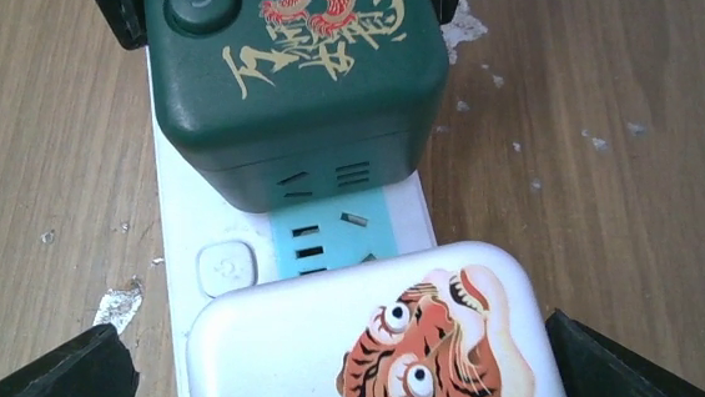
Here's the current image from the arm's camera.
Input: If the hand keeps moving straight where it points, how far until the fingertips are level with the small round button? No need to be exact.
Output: 4 cm.
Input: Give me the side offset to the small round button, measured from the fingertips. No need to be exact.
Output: 3 cm to the left.
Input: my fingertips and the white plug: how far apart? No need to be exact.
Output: 3 cm.
